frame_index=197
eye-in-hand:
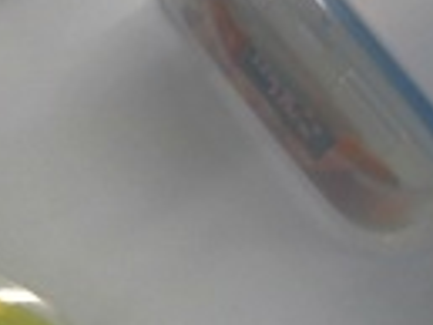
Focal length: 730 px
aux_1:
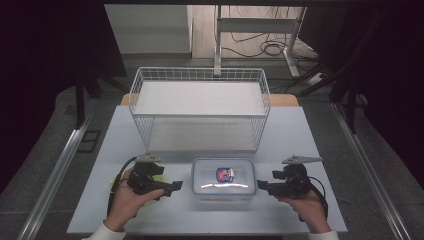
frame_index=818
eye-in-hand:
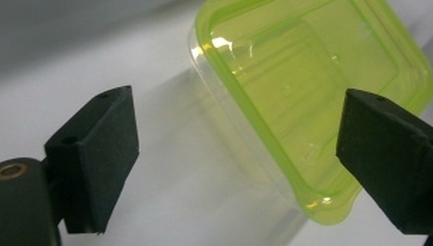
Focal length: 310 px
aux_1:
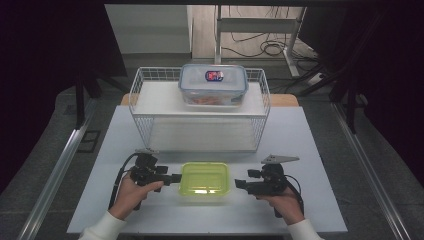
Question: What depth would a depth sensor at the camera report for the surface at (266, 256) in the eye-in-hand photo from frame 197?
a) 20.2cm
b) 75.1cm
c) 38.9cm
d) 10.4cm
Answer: a

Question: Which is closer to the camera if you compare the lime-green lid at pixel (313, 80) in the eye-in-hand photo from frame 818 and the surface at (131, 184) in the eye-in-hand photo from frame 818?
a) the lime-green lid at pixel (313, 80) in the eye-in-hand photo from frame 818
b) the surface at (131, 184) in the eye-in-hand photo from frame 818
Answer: b

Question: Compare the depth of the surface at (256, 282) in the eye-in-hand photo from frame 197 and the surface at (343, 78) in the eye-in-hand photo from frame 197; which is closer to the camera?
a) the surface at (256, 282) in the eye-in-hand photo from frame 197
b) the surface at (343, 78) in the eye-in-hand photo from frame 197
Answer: b

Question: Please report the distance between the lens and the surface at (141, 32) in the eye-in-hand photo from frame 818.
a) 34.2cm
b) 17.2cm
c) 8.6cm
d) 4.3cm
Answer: b

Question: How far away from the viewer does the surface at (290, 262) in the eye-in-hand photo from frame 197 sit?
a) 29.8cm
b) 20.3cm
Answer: b

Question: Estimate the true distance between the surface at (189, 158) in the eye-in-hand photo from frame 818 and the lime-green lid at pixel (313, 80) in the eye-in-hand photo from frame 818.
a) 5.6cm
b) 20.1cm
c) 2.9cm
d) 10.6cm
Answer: d

